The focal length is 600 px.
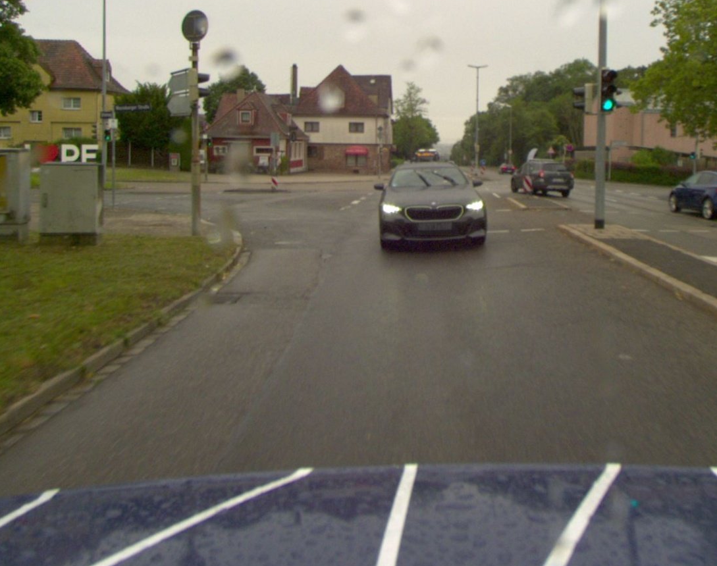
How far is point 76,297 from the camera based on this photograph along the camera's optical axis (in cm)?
719

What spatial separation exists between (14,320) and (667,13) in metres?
30.5

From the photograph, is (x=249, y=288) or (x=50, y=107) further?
(x=50, y=107)

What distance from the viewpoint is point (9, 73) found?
3830cm

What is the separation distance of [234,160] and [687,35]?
127 feet

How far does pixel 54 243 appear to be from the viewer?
9.44 meters

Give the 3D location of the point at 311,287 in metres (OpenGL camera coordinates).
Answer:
(-0.59, -0.01, -8.32)

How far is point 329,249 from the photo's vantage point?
467 inches

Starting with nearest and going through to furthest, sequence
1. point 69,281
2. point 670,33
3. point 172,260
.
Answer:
point 69,281 → point 172,260 → point 670,33

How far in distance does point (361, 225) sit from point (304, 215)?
298cm

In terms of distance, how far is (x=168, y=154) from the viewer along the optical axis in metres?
47.9

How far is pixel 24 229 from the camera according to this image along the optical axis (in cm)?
961

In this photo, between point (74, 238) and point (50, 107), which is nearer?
point (74, 238)

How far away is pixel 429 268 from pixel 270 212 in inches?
407

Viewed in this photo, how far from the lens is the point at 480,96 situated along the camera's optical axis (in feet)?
174

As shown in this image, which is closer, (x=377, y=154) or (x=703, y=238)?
(x=703, y=238)

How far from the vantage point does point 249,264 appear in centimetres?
1040

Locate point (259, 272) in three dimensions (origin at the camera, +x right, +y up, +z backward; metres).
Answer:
(-1.48, 0.22, -9.51)

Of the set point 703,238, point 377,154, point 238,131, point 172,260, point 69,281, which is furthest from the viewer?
point 377,154

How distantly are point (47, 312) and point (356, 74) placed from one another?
68.1 m

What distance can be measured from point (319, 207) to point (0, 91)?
32.4 meters

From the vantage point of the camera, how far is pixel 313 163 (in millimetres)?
61700

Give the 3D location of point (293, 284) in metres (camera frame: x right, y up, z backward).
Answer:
(-0.87, 0.03, -8.61)
